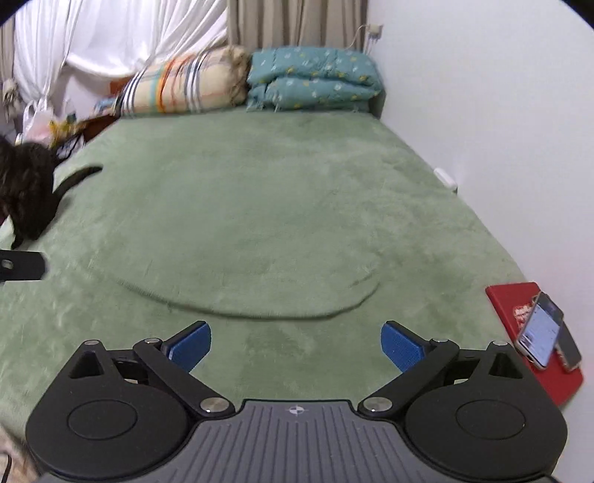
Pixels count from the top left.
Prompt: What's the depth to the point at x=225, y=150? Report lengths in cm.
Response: Approximately 77.3 cm.

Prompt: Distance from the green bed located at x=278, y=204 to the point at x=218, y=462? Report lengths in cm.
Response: Approximately 53.4 cm.

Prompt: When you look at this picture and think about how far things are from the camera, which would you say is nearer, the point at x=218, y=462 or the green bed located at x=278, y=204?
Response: The point at x=218, y=462.

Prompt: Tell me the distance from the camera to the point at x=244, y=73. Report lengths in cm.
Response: Approximately 122.3 cm.

